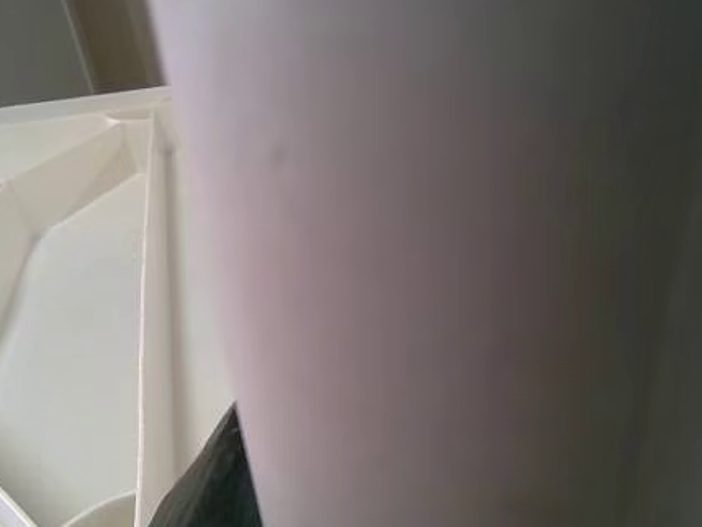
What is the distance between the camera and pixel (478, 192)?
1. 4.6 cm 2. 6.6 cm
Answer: 1
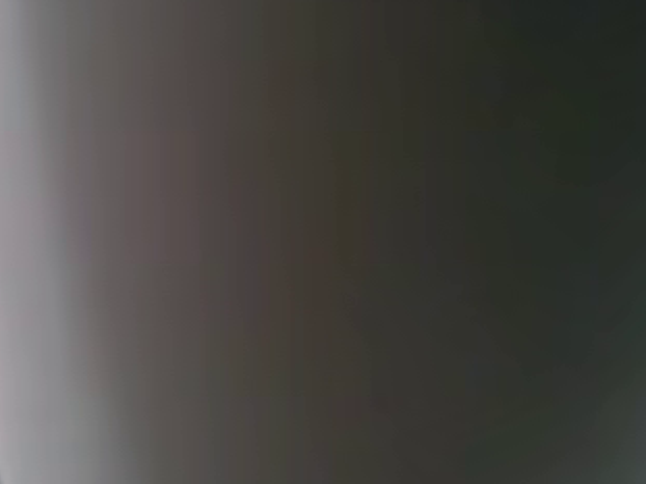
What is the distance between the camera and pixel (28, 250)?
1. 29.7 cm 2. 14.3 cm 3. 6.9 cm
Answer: 3
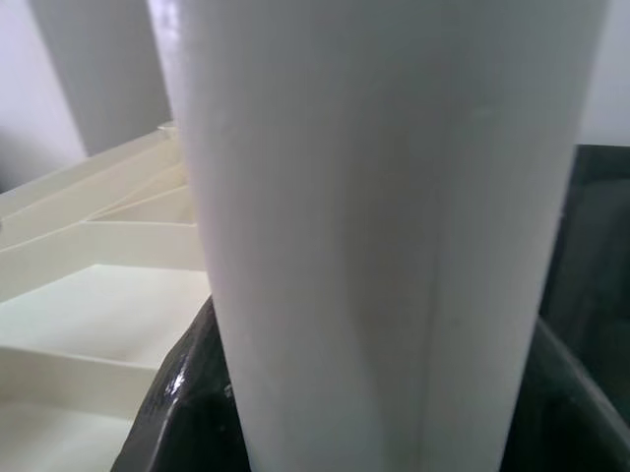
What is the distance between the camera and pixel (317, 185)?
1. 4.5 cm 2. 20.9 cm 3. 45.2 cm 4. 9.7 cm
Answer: 1
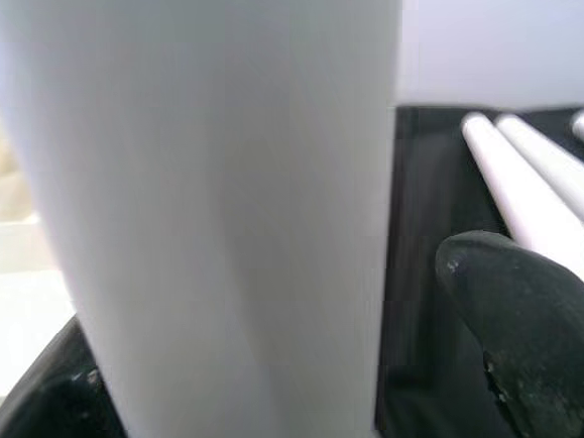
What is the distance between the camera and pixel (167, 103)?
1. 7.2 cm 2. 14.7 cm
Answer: 1
